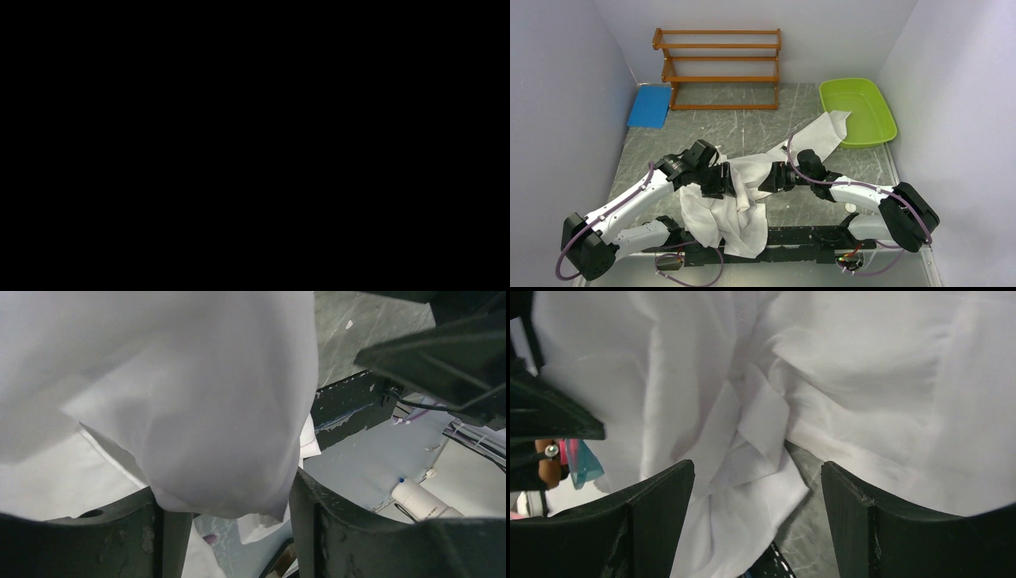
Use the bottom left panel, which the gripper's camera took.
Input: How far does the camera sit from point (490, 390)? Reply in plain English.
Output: The camera is separated from point (490, 390) by 15.6 centimetres.
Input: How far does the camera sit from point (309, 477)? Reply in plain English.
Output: The camera is separated from point (309, 477) by 11.7 centimetres.
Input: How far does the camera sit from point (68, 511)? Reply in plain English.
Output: The camera is separated from point (68, 511) by 22.3 centimetres.
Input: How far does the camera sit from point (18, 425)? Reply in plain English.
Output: The camera is separated from point (18, 425) by 17.8 centimetres.
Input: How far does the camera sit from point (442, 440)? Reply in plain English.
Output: The camera is separated from point (442, 440) by 74.1 centimetres.
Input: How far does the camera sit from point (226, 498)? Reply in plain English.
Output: The camera is separated from point (226, 498) by 10.5 centimetres.
